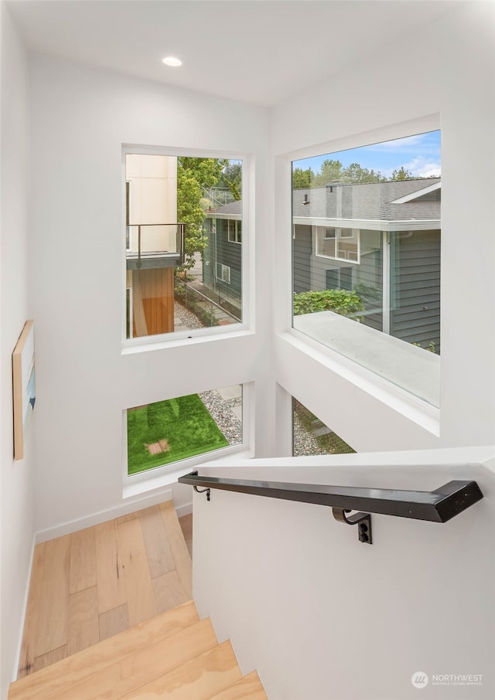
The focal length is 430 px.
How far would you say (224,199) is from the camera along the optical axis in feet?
12.0

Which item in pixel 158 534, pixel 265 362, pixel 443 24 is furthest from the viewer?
pixel 265 362

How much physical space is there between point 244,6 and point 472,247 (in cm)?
147

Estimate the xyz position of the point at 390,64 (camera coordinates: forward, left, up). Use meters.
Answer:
(2.23, -0.75, 1.49)

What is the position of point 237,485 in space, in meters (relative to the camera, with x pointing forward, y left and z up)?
(1.44, 0.03, -0.46)

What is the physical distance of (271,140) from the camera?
11.7 feet

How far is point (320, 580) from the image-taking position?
108cm

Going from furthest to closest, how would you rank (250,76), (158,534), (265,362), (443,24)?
1. (265,362)
2. (158,534)
3. (250,76)
4. (443,24)

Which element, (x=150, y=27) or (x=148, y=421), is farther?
(x=148, y=421)

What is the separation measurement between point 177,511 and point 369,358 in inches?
84.6

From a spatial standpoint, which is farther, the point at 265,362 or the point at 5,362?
the point at 265,362

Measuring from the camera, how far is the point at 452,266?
2.00 meters

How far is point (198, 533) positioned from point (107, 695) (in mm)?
768

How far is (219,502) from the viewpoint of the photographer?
1.91m

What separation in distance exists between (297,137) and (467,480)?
3.09 metres

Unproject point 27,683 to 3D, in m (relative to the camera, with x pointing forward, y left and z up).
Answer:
(2.00, 1.03, -1.56)

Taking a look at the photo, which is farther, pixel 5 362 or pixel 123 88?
pixel 123 88

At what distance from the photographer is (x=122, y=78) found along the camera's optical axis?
2.90 metres

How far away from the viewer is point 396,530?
804 mm

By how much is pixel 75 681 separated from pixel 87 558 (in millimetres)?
1166

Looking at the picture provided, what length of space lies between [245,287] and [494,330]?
237 cm

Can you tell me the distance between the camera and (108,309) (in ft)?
10.3

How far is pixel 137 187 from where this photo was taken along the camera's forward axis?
325 cm
